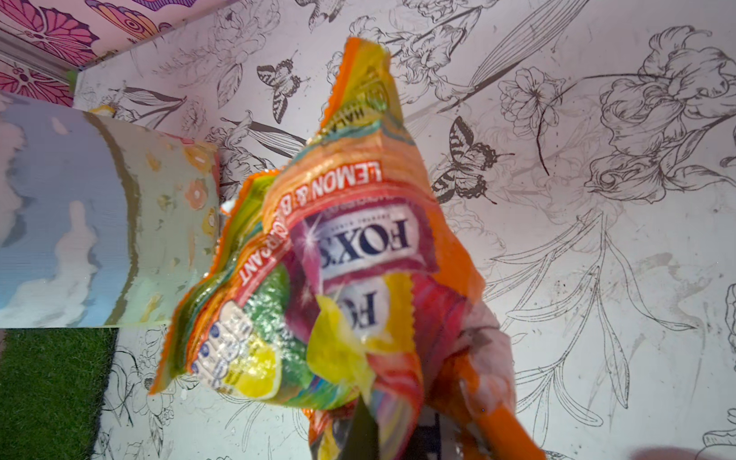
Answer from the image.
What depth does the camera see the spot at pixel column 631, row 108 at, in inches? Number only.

9.3

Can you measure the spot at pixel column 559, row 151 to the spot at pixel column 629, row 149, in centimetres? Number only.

5.0

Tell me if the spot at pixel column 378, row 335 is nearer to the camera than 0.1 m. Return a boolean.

True

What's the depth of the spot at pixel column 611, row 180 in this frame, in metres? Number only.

0.236

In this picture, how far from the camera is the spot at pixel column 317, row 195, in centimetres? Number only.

7.6

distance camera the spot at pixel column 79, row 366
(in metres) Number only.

0.475

